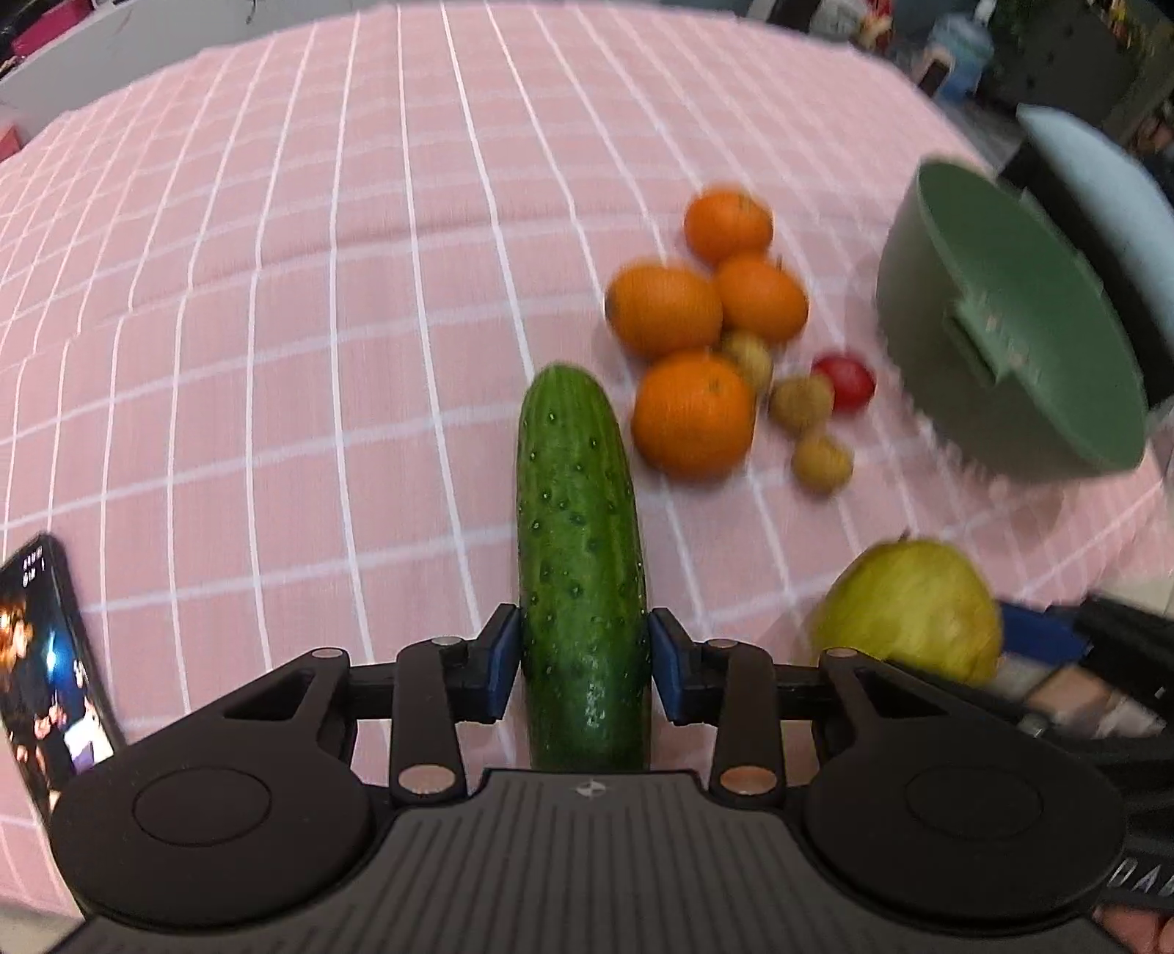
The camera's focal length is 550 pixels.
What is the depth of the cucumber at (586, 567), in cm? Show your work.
Physical size ≈ 3.3 cm
Edge pixels: (518, 571), (643, 565)
Size in pixels = √((643 − 518)² + (571 − 565)²) = 125 px
Depth = focal length × physical size ÷ size in pixels = 550 × 3.3 ÷ 125 = 14.5 cm
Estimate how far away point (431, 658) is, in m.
0.10
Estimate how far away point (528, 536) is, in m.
0.14
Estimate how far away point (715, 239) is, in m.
0.22
